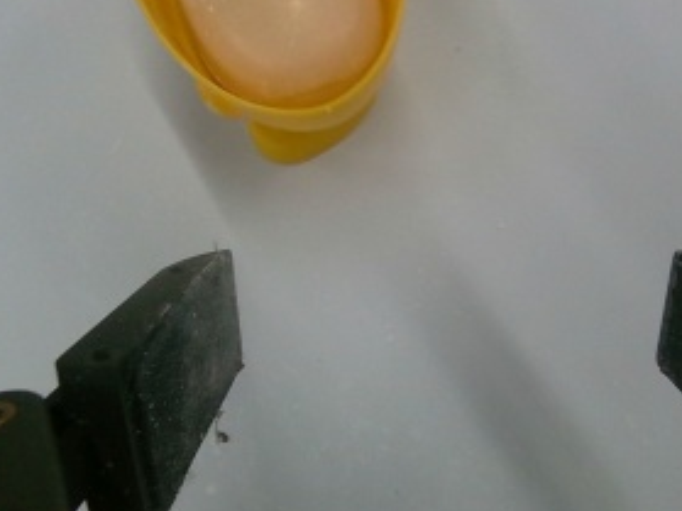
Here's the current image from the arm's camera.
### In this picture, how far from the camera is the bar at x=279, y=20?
14.8 centimeters

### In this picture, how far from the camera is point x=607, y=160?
16.7 centimeters

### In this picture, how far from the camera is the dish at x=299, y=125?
15.2 centimeters

